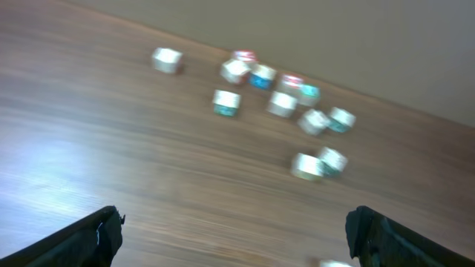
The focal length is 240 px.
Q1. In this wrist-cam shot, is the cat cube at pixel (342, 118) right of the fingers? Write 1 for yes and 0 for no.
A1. 1

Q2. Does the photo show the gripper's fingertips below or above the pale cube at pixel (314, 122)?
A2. below

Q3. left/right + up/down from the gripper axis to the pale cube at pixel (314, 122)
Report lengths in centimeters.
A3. 13.7 centimeters to the right / 10.0 centimeters down

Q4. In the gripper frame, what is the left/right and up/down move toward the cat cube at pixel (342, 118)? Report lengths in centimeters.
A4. 19.6 centimeters to the right / 10.1 centimeters down

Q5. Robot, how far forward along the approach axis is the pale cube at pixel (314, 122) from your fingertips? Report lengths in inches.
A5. approximately 13.1 inches

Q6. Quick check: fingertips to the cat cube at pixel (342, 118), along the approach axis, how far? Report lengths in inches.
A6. approximately 13.8 inches

